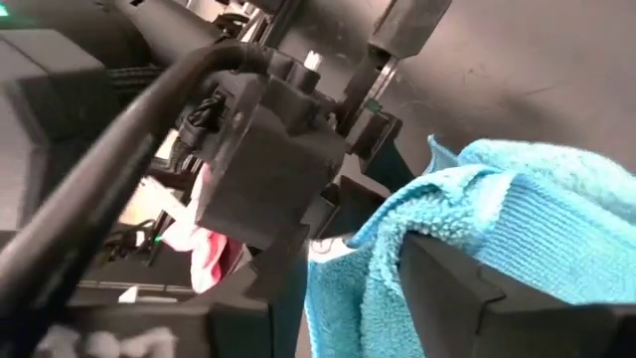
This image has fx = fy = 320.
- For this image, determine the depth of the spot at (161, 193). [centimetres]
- Roughly 55.3 cm.
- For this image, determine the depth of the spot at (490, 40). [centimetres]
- Roughly 20.6 cm.
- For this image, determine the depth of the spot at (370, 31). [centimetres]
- Roughly 31.6 cm.
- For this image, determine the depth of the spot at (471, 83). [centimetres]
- Roughly 21.0 cm.
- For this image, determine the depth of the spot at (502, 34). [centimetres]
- Roughly 20.0 cm.
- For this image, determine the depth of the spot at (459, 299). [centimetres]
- Roughly 6.5 cm.
